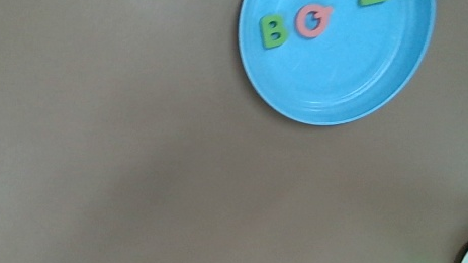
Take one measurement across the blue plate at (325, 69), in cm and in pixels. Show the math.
True size ≈ 19.7 cm
Edge pixels: (239, 26), (433, 26)
Size in pixels = 433 − 239 = 194 px
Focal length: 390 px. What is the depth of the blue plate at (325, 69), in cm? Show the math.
Depth = focal length × true size ÷ size in pixels = 390 × 19.7 ÷ 194 = 39.6 cm
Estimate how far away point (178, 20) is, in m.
0.398
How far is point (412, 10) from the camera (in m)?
0.396
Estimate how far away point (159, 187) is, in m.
0.458
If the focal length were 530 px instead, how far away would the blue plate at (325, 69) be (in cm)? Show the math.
Depth = focal length × true size ÷ size in pixels = 530 × 19.7 ÷ 194 = 53.8 cm
